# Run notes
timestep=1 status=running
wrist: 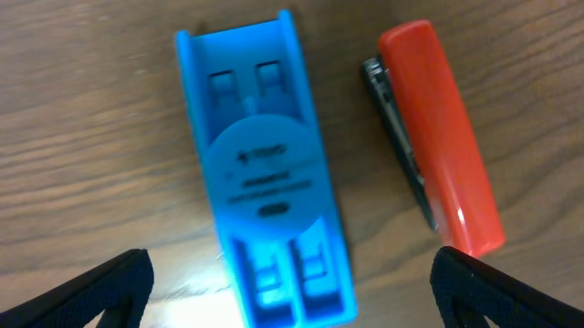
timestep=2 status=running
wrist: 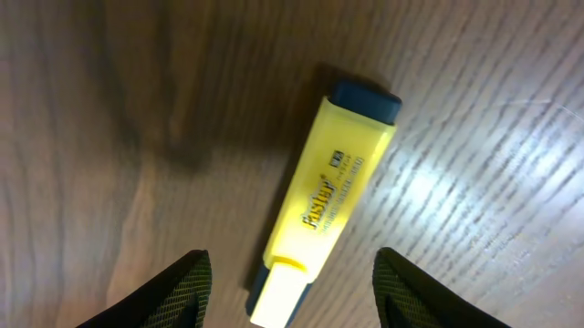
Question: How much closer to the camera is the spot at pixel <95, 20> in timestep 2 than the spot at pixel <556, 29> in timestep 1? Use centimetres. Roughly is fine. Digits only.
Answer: 5

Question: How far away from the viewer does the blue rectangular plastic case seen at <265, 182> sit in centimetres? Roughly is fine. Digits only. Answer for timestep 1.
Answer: 12

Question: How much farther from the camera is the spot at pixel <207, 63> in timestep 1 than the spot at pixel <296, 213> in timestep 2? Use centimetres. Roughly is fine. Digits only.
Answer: 2

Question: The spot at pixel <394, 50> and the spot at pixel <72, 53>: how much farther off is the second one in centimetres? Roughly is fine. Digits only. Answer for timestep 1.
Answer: 3

